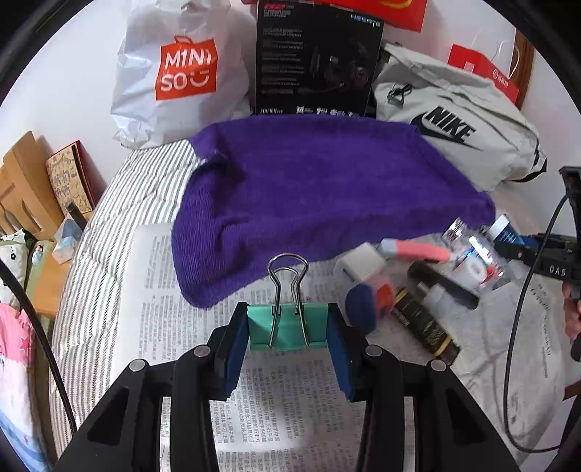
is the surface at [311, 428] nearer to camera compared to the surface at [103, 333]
yes
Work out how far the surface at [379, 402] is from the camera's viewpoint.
~49 mm
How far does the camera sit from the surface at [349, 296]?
~140 mm
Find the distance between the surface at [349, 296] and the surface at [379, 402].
~93 mm
